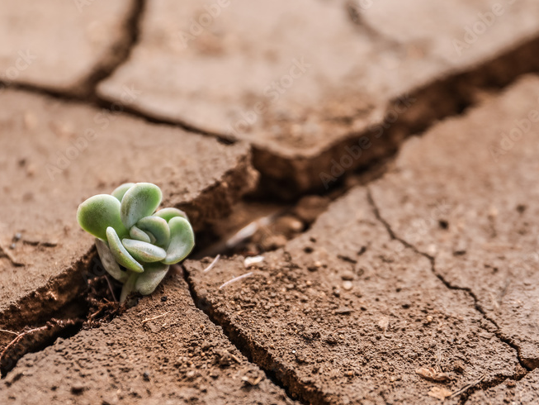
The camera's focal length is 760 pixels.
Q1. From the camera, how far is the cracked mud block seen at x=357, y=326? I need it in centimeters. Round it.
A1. 19 cm or so.

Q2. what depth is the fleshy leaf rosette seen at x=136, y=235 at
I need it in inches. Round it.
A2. Looks like 7 in.

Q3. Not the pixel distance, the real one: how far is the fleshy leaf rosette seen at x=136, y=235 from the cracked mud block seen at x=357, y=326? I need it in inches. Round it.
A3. Close to 2 in.

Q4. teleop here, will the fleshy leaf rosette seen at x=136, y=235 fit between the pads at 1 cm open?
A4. Nope.

